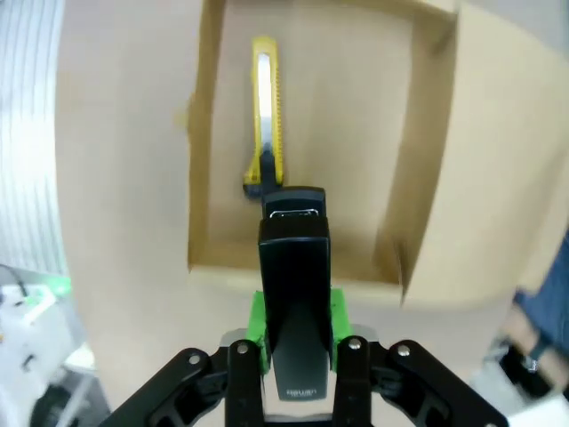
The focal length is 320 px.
pixel (432, 272) camera depth ... 245 mm
pixel (388, 137) ↔ pixel (432, 272) distance ... 134 mm
pixel (104, 206) or pixel (51, 314) in front ... Pixel (104, 206)
nearer to lens (pixel (183, 78) / pixel (140, 297)) ... Pixel (183, 78)
camera depth of pixel (209, 74) ... 238 mm
distance from pixel (104, 206) to pixel (140, 297) ... 114 mm
pixel (388, 137) z distance from camera ... 292 mm
